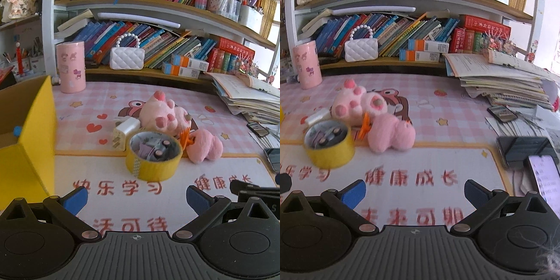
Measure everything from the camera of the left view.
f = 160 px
Estimate depth: the quilted white handbag seen at column 126, row 58.
about 53.0 centimeters
Estimate, in the real 3D scene, the distance from the yellow tape roll seen at column 154, row 157 to the pearly white plastic block seen at column 125, row 132.
about 6.8 centimeters
Seen from the camera, which is farther off, the yellow tape roll seen at column 154, row 157 or the yellow cardboard box seen at column 14, row 159?
the yellow tape roll
Which is nearer to the camera, would you say: the spot at pixel column 194, row 41 or the spot at pixel column 129, row 132?
the spot at pixel column 129, row 132
Need depth of the pearly white plastic block seen at column 125, row 132 from the camera.
about 27.3 centimeters
I want to know how far the spot at pixel column 170, row 155 is from the camera.
about 24.7 centimeters
Quick one: the spot at pixel column 33, row 133 or the spot at pixel column 243, row 105, which is farther out from the camera?
the spot at pixel column 243, row 105
So how far is the spot at pixel column 243, row 105 from the quilted white handbag seen at column 126, row 58?
about 43.3 centimeters
